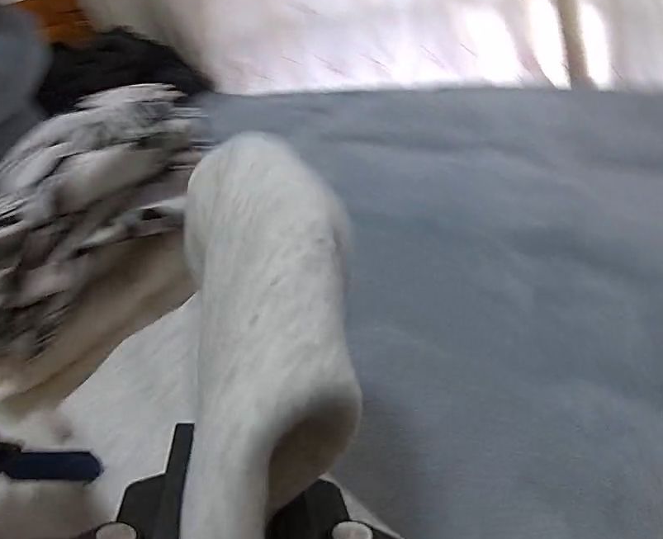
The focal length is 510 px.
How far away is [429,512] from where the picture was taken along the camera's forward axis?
0.235 metres

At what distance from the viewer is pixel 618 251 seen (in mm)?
385

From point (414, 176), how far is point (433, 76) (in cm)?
60.2

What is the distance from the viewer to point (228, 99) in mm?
1284

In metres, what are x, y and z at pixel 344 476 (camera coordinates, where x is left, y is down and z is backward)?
(-0.010, 0.114, -0.266)

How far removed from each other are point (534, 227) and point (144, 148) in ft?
1.097

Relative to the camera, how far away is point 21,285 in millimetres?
264

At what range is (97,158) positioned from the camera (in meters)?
0.302

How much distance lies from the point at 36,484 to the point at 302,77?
3.804 feet

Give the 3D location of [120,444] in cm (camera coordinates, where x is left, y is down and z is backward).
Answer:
(11.8, 10.0, -25.9)

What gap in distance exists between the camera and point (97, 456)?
0.249m

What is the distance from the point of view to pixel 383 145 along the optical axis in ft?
2.302

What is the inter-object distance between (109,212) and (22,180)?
0.163 m

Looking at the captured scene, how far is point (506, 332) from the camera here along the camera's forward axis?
0.339m

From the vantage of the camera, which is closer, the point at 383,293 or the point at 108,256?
the point at 108,256

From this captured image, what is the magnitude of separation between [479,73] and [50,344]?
1005 mm

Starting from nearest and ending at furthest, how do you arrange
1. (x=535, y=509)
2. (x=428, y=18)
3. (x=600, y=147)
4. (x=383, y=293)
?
(x=535, y=509), (x=383, y=293), (x=600, y=147), (x=428, y=18)

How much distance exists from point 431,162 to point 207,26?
3.131 feet

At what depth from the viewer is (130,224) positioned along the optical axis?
0.313m

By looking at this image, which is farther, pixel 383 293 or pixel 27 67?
pixel 27 67

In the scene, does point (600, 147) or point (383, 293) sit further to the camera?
point (600, 147)

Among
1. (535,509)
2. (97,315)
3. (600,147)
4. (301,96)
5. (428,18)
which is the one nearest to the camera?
(535,509)

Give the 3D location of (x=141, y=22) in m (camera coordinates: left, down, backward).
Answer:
(0.547, -0.779, -1.354)
